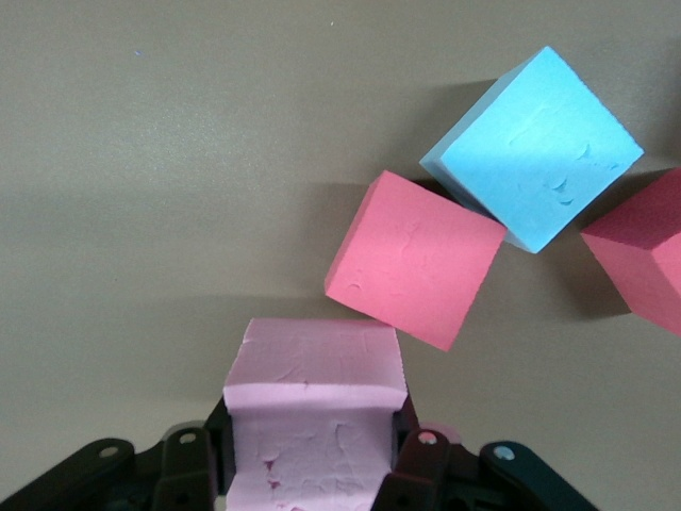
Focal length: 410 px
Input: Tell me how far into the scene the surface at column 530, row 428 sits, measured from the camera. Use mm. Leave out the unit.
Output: 261
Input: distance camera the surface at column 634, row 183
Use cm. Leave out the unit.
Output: 22.8
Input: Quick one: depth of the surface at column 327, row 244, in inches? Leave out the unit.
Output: 9.5
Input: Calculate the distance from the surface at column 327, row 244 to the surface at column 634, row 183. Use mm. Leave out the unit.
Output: 176
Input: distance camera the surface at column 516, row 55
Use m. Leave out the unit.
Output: 0.216
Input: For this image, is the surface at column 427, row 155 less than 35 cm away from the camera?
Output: Yes
